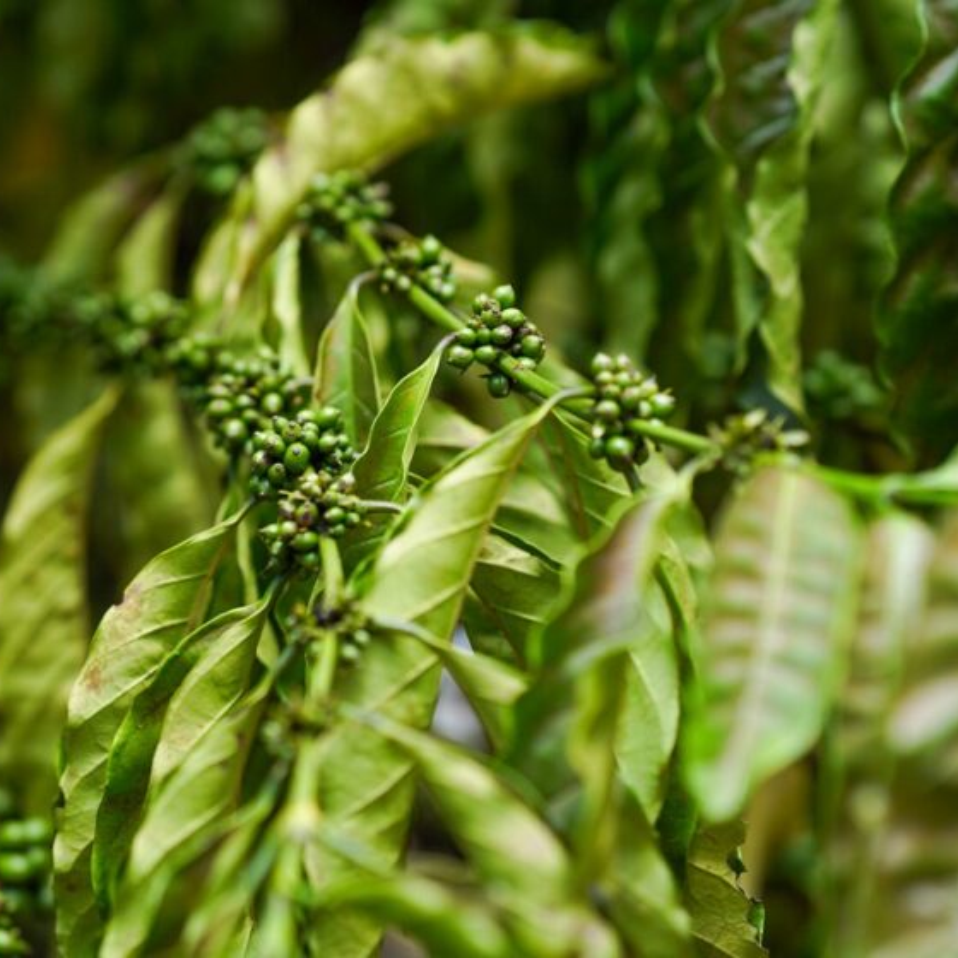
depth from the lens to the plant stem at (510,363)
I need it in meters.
0.703 m.
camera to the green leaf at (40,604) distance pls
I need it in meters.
0.870 m.
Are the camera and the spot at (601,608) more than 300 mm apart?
Yes.
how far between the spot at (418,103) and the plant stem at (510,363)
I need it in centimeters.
22.7 cm.
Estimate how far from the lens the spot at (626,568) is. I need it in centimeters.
59.3 cm.
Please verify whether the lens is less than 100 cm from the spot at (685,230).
Yes.
